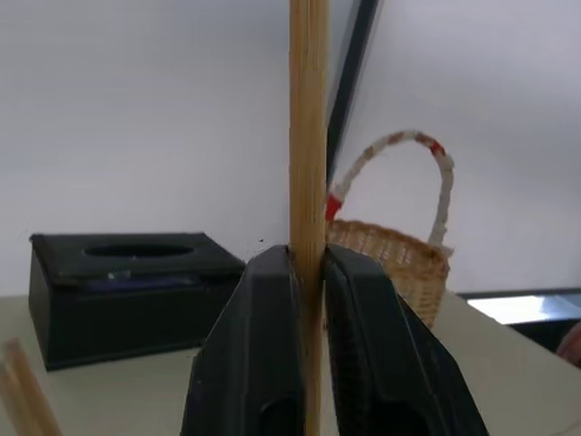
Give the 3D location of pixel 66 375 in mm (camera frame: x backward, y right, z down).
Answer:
(-426, -210, 148)

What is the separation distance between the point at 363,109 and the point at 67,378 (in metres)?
0.594

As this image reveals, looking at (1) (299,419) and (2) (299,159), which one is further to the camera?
(2) (299,159)

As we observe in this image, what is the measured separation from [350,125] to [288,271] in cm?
73.2

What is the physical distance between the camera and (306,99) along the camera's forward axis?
0.296 ft

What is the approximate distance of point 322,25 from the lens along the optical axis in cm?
8.9

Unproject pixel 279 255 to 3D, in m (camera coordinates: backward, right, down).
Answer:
(-0.089, -0.002, 0.007)

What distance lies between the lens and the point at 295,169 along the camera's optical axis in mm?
95

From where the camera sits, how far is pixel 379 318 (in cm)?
7.0

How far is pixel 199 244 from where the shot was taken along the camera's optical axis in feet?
1.845

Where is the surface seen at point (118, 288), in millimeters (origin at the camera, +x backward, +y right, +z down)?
(-440, -164, 68)

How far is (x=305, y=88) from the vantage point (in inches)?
3.54

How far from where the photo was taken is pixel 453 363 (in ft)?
0.222

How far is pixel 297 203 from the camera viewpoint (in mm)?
96

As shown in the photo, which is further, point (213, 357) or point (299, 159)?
point (299, 159)

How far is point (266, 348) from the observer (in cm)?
6.3

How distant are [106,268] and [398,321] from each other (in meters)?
0.426

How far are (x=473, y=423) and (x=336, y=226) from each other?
2.217 feet

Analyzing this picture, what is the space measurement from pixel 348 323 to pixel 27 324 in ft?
1.685

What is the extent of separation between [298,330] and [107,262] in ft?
1.423

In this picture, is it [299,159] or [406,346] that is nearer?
[406,346]
